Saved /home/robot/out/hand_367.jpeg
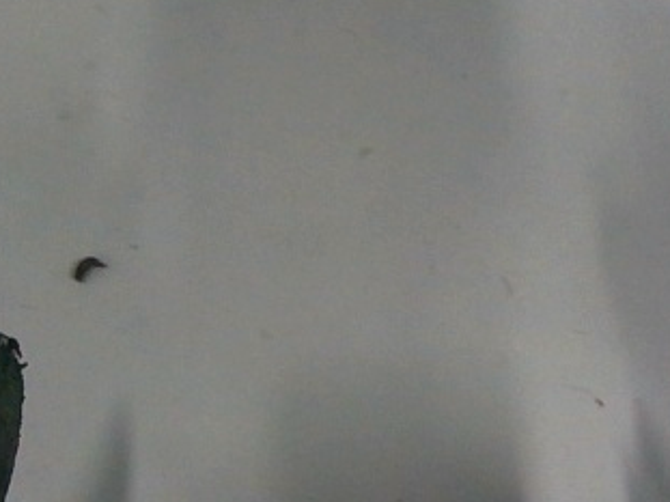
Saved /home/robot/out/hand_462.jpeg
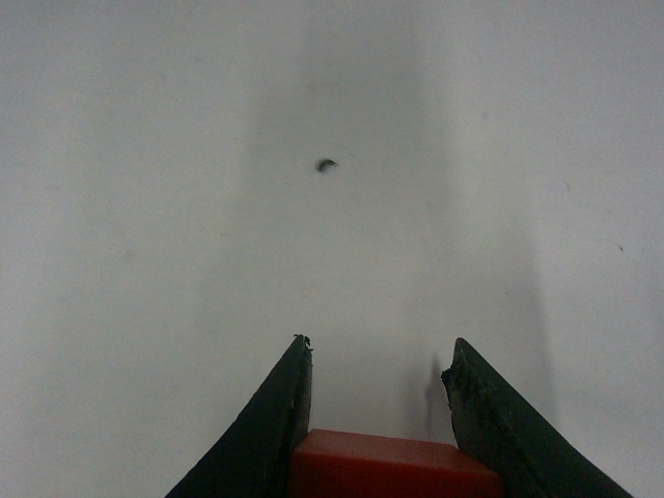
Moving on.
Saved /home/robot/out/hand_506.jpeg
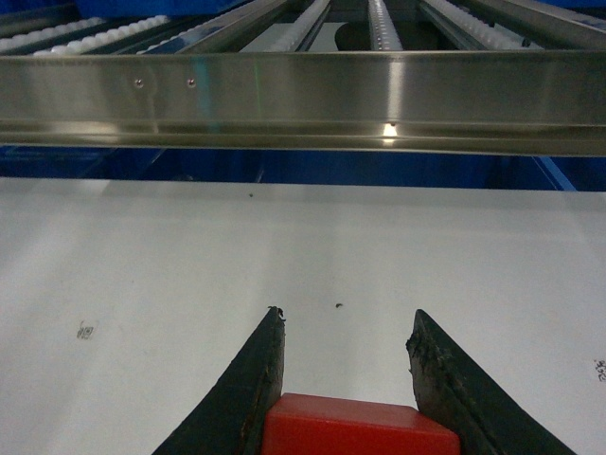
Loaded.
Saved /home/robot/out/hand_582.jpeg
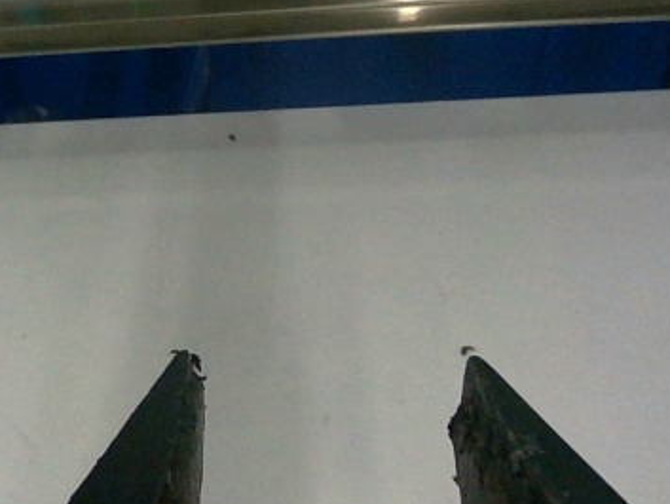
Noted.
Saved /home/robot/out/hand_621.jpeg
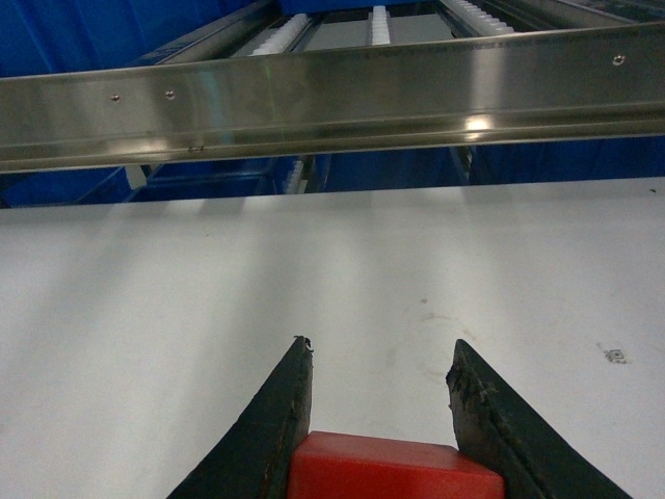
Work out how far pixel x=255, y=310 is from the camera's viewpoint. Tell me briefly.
The range from the camera to pixel x=255, y=310 is 0.405 m.
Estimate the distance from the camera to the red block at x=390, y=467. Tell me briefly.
The depth of the red block at x=390, y=467 is 0.068 m.
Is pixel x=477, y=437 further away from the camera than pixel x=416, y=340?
no
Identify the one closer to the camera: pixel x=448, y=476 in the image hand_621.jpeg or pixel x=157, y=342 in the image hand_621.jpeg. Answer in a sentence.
Comparing pixel x=448, y=476 in the image hand_621.jpeg and pixel x=157, y=342 in the image hand_621.jpeg, the smaller distance from the camera belongs to pixel x=448, y=476 in the image hand_621.jpeg.
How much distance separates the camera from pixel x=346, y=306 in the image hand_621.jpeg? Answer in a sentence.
Pixel x=346, y=306 in the image hand_621.jpeg appears at a camera distance of 0.398 m.
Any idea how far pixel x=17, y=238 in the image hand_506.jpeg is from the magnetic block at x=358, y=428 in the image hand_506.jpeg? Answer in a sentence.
The straight-line distance between pixel x=17, y=238 in the image hand_506.jpeg and the magnetic block at x=358, y=428 in the image hand_506.jpeg is 0.537 m.
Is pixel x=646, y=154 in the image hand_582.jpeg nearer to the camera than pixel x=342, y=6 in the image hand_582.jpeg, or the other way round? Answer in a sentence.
Between pixel x=342, y=6 in the image hand_582.jpeg and pixel x=646, y=154 in the image hand_582.jpeg, the one that comes first in depth is pixel x=342, y=6 in the image hand_582.jpeg.
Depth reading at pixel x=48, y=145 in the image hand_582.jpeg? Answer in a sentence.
Looking through the camera, pixel x=48, y=145 in the image hand_582.jpeg is about 0.473 m away.
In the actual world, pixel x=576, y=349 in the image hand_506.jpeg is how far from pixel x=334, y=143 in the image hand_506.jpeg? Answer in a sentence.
From pixel x=576, y=349 in the image hand_506.jpeg to pixel x=334, y=143 in the image hand_506.jpeg it is 0.297 m.
